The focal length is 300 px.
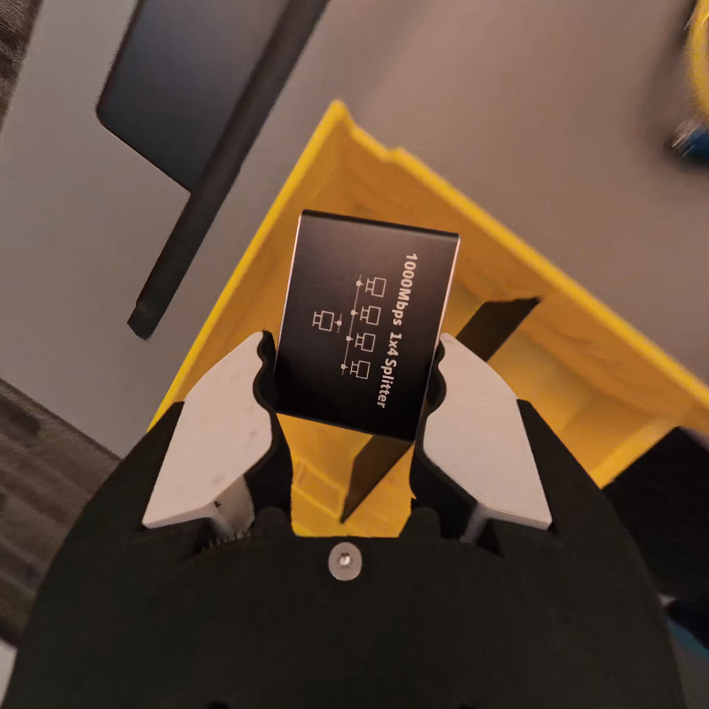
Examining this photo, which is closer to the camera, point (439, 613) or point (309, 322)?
point (439, 613)

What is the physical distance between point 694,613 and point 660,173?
0.51 meters

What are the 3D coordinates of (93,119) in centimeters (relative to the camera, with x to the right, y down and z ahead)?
(-20.8, -18.8, 23.8)

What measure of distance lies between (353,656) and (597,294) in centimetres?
29.2

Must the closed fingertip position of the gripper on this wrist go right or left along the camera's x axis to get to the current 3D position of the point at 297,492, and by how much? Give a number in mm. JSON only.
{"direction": "left", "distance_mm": 41}

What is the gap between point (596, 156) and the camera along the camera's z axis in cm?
21.6

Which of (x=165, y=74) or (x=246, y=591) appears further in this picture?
(x=165, y=74)

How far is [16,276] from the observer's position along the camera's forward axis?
27.7 centimetres

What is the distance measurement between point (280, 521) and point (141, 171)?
12.06 inches

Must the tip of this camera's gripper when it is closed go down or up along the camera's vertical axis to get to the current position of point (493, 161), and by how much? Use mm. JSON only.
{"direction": "up", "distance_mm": 135}

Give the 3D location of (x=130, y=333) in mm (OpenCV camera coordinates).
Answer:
(-211, -20, 281)

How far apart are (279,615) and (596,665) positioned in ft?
0.14

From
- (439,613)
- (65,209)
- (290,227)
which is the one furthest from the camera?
(65,209)

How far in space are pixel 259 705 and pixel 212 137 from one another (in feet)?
1.01

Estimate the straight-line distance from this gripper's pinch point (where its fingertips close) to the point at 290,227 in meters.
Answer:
0.07

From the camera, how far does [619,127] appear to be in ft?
0.69

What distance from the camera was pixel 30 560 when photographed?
1.41 m

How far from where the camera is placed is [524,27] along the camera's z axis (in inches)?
7.91

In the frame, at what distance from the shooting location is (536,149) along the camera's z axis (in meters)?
0.22

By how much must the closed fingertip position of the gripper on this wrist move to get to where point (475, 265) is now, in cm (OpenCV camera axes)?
(7.8, -4.8, 4.6)

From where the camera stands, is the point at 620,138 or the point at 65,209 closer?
the point at 620,138

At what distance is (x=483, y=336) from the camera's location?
8.03 inches

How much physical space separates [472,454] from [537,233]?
229 millimetres

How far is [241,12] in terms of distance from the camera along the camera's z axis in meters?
0.21

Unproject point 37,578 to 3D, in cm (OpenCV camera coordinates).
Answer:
(-153.3, 108.0, 143.7)

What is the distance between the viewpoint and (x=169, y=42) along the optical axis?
220 mm

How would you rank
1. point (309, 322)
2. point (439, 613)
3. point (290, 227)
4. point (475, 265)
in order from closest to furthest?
1. point (439, 613)
2. point (309, 322)
3. point (290, 227)
4. point (475, 265)
